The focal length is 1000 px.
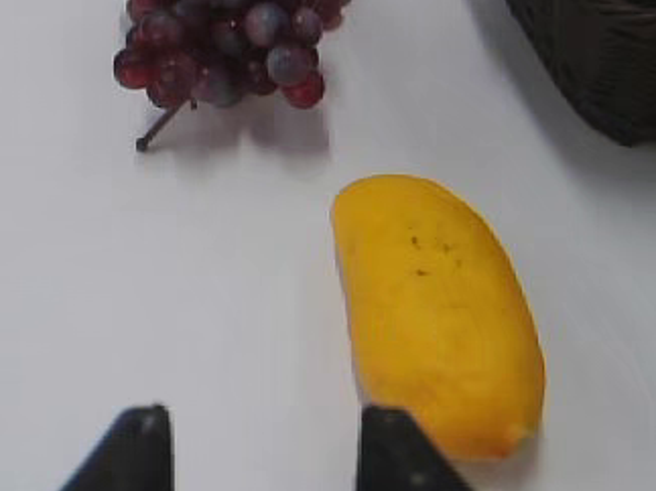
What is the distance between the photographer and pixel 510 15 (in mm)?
483

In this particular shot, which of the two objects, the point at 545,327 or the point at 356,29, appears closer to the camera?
the point at 545,327

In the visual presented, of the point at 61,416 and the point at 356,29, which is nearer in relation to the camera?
the point at 61,416

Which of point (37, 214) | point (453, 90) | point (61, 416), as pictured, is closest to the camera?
point (61, 416)

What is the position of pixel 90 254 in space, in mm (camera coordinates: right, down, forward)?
(-92, 4, 383)

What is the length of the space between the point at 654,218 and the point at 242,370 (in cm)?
17.8

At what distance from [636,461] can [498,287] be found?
0.076 meters

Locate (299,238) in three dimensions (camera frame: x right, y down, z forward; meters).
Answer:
(-0.011, -0.003, 0.395)

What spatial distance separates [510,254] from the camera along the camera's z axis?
0.395m

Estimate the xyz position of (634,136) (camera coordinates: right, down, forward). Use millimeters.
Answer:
(126, -45, 426)

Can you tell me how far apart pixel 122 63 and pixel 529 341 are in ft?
0.619

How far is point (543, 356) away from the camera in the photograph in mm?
336

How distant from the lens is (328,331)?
369 millimetres

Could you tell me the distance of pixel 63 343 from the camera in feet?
1.174

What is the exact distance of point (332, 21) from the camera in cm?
42.5

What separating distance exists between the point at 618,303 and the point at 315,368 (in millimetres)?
117

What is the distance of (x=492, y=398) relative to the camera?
1.016ft

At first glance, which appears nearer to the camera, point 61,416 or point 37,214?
point 61,416

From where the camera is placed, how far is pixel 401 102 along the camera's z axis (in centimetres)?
44.5

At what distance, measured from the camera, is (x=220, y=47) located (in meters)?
0.397

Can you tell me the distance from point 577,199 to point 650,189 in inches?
1.21

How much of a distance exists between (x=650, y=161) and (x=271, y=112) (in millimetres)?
160

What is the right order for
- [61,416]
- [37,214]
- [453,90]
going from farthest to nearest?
[453,90]
[37,214]
[61,416]
